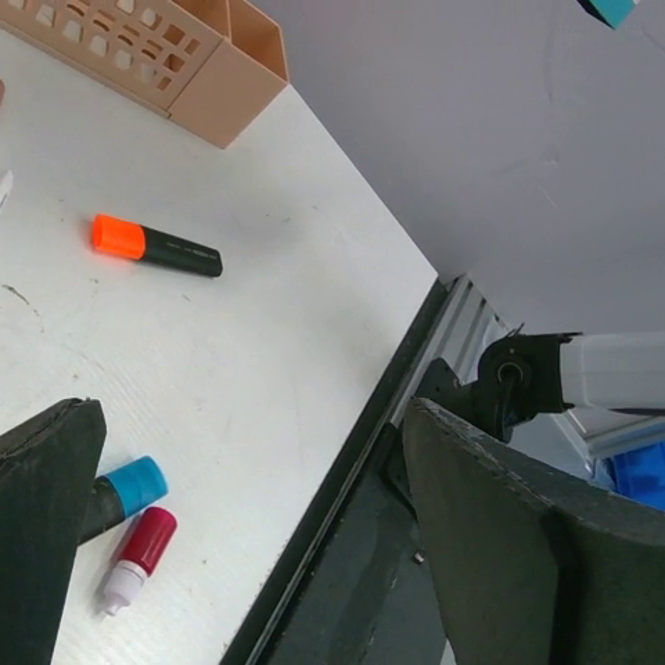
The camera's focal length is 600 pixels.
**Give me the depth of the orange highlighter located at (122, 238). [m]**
0.406 m

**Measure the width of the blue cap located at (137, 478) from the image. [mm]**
28 mm

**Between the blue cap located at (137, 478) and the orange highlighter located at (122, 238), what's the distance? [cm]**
16.4 cm

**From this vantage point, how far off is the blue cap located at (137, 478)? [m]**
0.332 m

